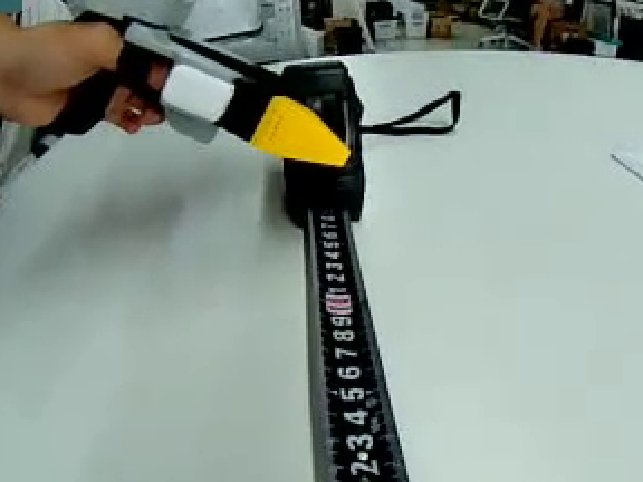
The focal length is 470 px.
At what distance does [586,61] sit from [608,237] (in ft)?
1.944

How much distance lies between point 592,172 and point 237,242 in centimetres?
25.6

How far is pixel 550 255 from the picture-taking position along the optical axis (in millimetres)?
227

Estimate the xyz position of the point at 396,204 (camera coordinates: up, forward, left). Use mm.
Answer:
(23, 285, -45)

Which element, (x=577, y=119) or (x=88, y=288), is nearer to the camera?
(x=88, y=288)

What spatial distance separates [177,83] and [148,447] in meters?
0.171

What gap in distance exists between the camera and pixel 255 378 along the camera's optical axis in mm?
181

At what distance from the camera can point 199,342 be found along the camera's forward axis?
20.2cm

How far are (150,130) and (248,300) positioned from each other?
0.339 metres

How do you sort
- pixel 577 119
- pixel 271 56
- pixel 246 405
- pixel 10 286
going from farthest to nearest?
pixel 271 56
pixel 577 119
pixel 10 286
pixel 246 405

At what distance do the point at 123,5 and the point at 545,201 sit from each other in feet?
0.906

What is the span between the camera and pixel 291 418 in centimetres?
16.3

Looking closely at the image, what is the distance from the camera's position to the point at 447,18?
4481mm

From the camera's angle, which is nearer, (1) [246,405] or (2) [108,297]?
(1) [246,405]

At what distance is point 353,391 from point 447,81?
0.472 meters

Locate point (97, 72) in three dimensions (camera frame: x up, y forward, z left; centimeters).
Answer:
(10.1, 24.4, 13.3)

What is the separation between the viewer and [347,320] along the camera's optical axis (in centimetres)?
18.6

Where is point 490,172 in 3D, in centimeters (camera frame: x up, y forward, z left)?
(4.9, 31.3, -11.6)

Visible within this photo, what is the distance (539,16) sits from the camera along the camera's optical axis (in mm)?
3736

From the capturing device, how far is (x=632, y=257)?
0.218 meters

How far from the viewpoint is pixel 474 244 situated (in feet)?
0.792

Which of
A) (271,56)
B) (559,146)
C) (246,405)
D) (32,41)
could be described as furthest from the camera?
(271,56)

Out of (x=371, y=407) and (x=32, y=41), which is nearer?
(x=371, y=407)
